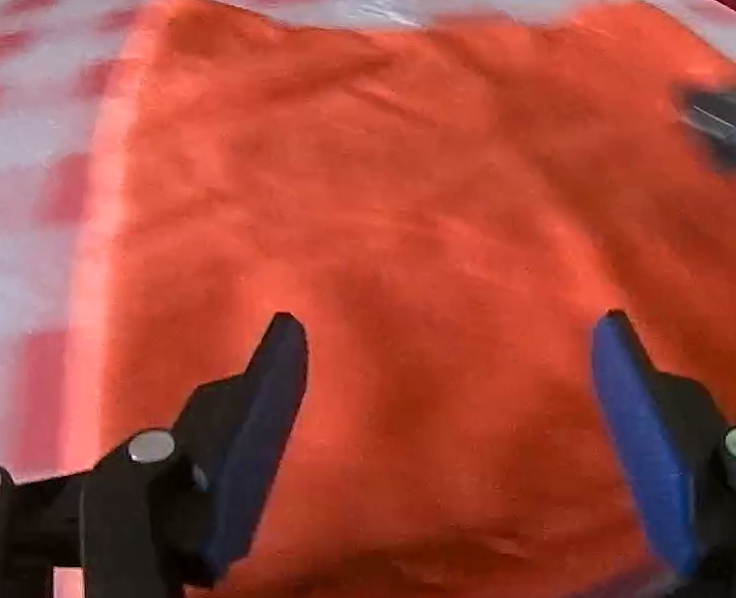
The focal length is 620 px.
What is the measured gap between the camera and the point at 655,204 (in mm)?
180

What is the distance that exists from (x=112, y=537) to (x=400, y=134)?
183 mm

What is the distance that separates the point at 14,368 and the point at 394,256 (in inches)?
5.05

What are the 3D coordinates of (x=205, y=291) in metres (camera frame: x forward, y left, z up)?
(0.176, 0.047, 0.001)

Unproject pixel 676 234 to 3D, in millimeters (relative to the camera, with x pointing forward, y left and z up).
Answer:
(170, -93, 17)

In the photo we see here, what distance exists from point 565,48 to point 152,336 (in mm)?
211

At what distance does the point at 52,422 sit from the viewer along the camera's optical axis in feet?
0.54

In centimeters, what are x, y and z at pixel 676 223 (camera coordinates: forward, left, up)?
(17.3, -9.5, 2.1)

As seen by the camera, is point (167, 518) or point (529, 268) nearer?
point (167, 518)

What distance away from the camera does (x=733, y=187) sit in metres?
0.18

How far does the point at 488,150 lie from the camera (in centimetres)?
20.9

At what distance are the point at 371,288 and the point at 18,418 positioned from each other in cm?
11.5

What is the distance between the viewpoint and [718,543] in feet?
0.21

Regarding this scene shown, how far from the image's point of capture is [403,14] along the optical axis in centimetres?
38.0

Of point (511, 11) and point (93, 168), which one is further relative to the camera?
point (511, 11)

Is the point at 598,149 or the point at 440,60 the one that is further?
the point at 440,60

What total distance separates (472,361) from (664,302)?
0.178ft

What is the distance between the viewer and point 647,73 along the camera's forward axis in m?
0.24

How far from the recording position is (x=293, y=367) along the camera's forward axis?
11.5 cm

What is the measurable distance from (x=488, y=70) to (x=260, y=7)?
0.23 m

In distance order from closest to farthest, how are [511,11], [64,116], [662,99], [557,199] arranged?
1. [557,199]
2. [662,99]
3. [64,116]
4. [511,11]

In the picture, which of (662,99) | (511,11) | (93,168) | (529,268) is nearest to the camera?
(529,268)

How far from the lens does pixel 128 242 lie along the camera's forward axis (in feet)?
0.63
